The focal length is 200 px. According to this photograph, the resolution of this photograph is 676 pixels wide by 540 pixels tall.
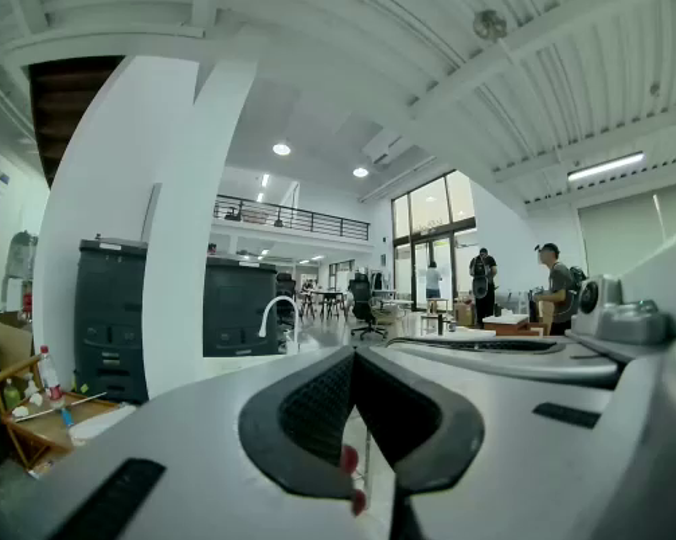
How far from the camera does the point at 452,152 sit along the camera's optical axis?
1.93 meters

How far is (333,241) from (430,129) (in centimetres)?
506.6

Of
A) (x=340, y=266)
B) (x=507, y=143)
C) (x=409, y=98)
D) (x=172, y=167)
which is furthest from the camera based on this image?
(x=340, y=266)

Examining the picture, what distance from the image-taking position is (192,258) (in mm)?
715

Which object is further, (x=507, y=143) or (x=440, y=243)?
(x=440, y=243)

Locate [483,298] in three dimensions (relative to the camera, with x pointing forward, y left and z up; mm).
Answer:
(2819, -2323, -511)

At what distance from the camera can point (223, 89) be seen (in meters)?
0.76

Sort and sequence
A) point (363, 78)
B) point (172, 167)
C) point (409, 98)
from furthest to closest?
1. point (409, 98)
2. point (363, 78)
3. point (172, 167)

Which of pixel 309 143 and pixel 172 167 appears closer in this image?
pixel 172 167

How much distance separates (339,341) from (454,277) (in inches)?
146.82

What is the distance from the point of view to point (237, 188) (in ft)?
19.18

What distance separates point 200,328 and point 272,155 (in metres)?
5.96

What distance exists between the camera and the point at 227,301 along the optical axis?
115.9cm

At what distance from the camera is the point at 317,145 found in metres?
5.02

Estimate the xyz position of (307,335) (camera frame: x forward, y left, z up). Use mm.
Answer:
(3598, 560, -1183)

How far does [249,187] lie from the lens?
5976 mm

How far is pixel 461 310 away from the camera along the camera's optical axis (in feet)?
13.13

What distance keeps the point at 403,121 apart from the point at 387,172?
5.11m

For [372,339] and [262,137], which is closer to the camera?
[372,339]

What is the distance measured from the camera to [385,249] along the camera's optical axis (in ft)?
22.29

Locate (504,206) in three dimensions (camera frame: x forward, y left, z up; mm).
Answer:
(3692, -3869, 1416)

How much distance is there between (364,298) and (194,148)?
3.21m

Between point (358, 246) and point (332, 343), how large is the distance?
419.6 cm
